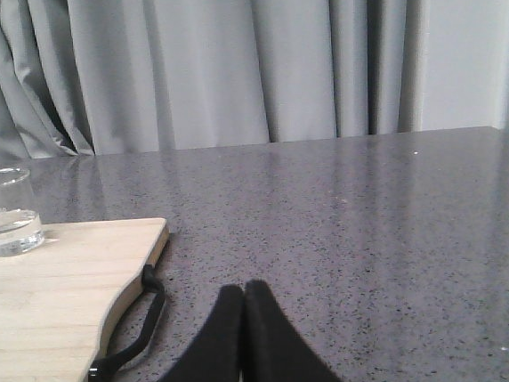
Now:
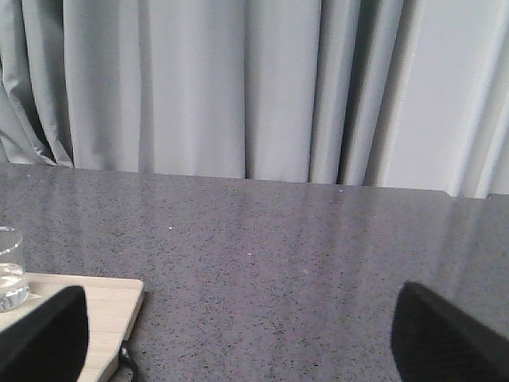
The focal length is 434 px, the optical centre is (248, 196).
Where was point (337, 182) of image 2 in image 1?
[369, 133]
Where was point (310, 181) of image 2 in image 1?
[339, 136]
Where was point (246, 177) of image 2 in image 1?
[271, 141]
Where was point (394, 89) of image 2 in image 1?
[416, 20]
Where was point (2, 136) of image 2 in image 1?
[21, 133]
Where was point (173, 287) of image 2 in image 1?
[199, 227]
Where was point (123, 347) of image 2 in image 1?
[146, 270]
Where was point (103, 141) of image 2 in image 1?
[121, 123]
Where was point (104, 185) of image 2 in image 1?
[125, 163]
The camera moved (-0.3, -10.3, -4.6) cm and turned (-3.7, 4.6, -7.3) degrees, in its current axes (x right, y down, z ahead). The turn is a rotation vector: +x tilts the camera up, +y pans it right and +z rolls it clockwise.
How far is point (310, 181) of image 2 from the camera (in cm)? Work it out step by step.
Same point in image 1: (339, 136)
Lens distortion: small
With the camera's turn undone = (339, 136) rotated by (3.7, -4.6, 7.3) degrees = (313, 118)
Disparity in y = 118 - 181 = -63 px
Pixels from centre = 118 - 196 = -78 px
Depth = (focal length * move down - pixels from centre * move ahead) / disparity = (434 * (-10.3) - (-78) * (-4.6)) / (-63) = (-4470.2 - 358.8) / (-63) = -4829 / (-63) = 76.7 cm
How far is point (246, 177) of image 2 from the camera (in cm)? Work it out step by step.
Same point in image 1: (271, 141)
Lens distortion: small
With the camera's turn undone = (271, 141) rotated by (3.7, -4.6, 7.3) degrees = (245, 114)
Disparity in y = 114 - 177 = -63 px
Pixels from centre = 114 - 196 = -82 px
Depth = (focal length * move down - pixels from centre * move ahead) / disparity = (434 * (-10.3) - (-82) * (-4.6)) / (-63) = (-4470.2 - 377.2) / (-63) = -4847.4 / (-63) = 76.9 cm
